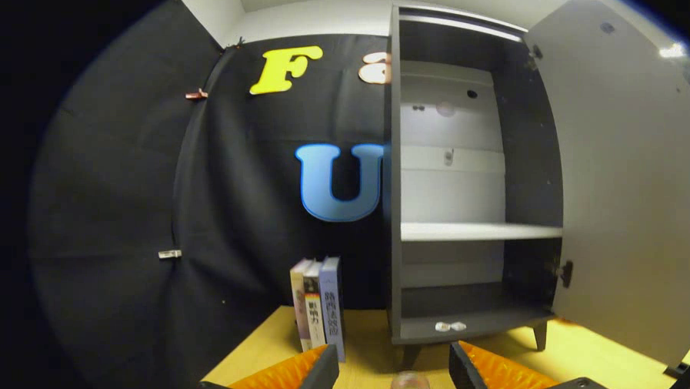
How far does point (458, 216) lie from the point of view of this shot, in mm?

about 625 millimetres

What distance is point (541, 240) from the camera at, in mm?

about 413 millimetres

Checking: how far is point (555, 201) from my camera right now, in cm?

about 38.0 centimetres

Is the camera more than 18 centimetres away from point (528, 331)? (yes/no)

yes

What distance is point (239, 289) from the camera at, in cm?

about 80.2 centimetres

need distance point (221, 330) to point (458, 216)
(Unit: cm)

about 102.0 centimetres

